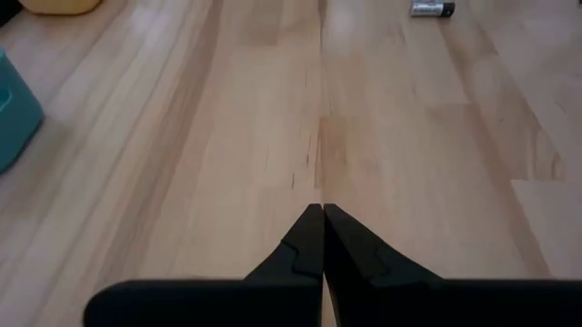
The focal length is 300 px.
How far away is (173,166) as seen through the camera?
22.9 cm

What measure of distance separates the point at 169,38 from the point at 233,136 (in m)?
0.17

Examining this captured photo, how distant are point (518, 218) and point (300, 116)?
176 millimetres

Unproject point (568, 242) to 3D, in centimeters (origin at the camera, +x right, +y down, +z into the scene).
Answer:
(17.7, 4.9, 18.7)

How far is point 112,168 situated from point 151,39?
0.588 feet

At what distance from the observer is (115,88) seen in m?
0.28

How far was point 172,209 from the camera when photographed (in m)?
0.21

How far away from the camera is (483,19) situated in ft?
1.11

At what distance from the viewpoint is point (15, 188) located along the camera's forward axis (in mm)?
221

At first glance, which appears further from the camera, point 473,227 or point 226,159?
point 226,159

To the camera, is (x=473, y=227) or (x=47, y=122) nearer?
(x=473, y=227)

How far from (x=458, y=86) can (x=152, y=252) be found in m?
0.29

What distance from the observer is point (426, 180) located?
21.6 centimetres

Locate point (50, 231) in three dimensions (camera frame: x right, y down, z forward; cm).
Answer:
(-16.7, 4.5, 20.0)

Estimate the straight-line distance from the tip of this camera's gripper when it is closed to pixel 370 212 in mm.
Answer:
104

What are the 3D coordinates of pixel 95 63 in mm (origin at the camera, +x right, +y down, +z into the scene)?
(-208, -109, 308)

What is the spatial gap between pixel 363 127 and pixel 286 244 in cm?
19.3

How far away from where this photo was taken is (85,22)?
1.170 feet

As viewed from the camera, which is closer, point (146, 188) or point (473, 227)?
point (473, 227)

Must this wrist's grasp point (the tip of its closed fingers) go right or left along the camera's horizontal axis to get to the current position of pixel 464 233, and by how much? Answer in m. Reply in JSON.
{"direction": "right", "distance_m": 0.103}

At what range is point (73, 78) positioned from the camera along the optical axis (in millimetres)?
294

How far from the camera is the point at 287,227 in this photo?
19.8 cm

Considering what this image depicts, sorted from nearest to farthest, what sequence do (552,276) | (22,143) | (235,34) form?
(552,276)
(22,143)
(235,34)

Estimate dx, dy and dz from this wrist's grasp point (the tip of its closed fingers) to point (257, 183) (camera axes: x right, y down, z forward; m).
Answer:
(-0.036, -0.006, 0.109)

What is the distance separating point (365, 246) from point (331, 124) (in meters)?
0.19

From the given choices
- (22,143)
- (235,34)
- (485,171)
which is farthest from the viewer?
(235,34)

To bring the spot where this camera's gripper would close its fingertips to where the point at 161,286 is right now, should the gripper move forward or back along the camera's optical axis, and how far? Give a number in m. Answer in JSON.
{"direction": "back", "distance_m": 0.075}
